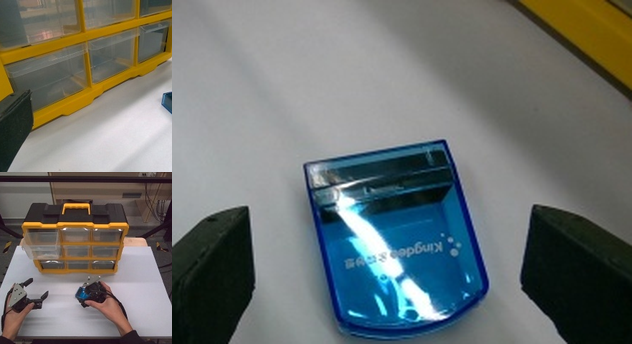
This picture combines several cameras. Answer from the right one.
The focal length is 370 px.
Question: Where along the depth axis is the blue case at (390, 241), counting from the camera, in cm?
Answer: 11.4 cm.

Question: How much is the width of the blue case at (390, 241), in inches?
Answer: 1.9 in.

